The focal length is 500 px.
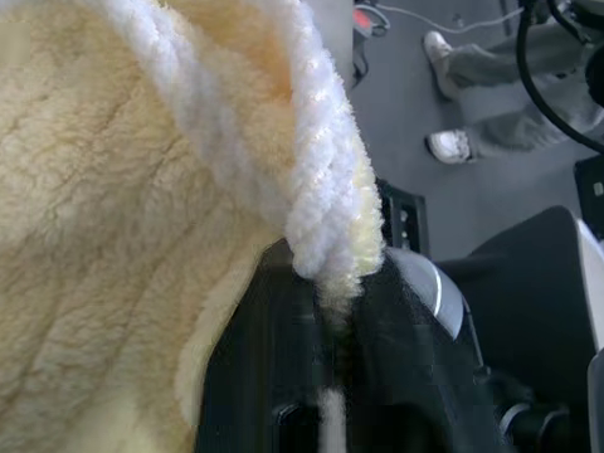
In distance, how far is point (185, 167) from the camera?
100mm

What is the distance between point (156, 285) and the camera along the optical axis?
0.327 ft

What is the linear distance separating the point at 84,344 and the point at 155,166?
1.49 inches

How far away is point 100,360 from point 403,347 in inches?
2.36

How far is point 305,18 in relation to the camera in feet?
0.286

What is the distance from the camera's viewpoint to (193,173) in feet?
0.328

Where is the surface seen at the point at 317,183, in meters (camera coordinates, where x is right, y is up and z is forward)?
(0.002, 0.006, 0.073)

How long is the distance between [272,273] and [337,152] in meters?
0.021

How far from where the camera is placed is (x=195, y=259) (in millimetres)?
100

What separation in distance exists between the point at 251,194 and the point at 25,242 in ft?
0.153

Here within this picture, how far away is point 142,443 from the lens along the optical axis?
0.088 m

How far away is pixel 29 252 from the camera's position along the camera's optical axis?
0.096 metres

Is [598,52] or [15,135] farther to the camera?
[598,52]

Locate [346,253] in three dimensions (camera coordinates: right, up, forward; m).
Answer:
(0.006, -0.004, 0.072)

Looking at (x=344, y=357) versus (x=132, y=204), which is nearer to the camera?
(x=344, y=357)

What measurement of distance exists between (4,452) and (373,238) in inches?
2.97

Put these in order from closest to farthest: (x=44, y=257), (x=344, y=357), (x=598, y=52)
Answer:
(x=344, y=357) < (x=44, y=257) < (x=598, y=52)

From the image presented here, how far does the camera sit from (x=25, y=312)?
9.3 cm

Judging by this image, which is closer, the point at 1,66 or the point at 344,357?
the point at 344,357

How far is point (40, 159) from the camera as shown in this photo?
0.099m

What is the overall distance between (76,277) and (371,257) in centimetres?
6.1

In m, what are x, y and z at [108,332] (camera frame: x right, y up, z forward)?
(-0.038, -0.021, 0.095)

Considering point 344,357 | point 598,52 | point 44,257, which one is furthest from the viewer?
point 598,52
